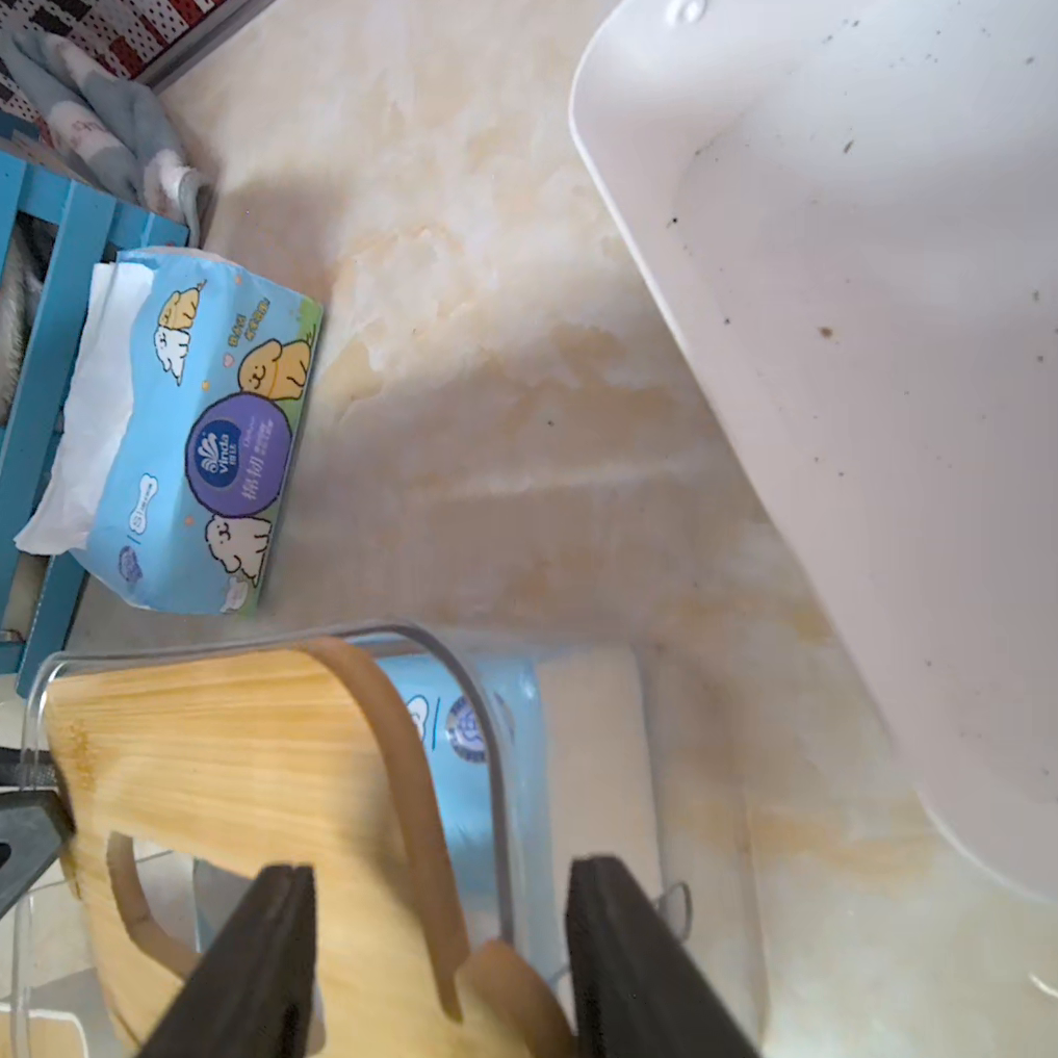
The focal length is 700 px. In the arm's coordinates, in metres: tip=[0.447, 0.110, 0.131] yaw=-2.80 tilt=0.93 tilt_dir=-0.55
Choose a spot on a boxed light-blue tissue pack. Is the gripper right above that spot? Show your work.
Boxed light-blue tissue pack: at (185, 405)
Spot straight below the gripper: (439, 915)
Gap right in the picture: about -0.180 m
Gap up in the picture: about 0.128 m
Picture right, in the arm's axes = (cos(yaw), sin(yaw)) = (cos(-2.80), sin(-2.80)) = (-0.942, -0.335)
Picture up, in the arm's axes = (-sin(yaw), cos(yaw)) = (0.335, -0.942)
Move = gap right * picture right + gap up * picture up = -0.180 * (-0.942, -0.335) + 0.128 * (0.335, -0.942) = (0.212, -0.060) m
Goal = tip + move = (0.447, 0.110) + (0.212, -0.060) = (0.659, 0.050) m
Length of the move = sqrt(0.212^2 + (-0.060)^2) = 0.220 m
Lined up (within 0.02 m)? 0.220 >= 0.02, so no
